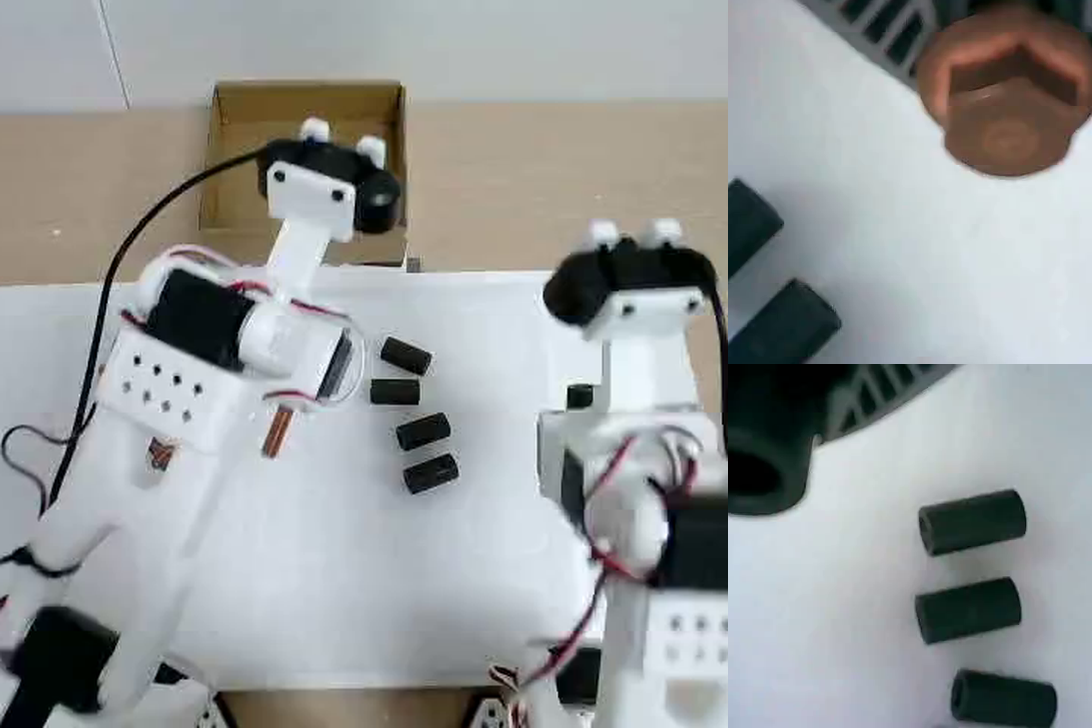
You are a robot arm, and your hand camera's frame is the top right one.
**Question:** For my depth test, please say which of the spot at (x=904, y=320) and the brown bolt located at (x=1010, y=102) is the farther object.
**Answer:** spot at (x=904, y=320)

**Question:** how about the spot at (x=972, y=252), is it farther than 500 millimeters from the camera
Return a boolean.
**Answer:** False

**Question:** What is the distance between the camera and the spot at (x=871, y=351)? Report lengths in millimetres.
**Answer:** 272

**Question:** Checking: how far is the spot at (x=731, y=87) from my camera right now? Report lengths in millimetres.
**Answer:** 264

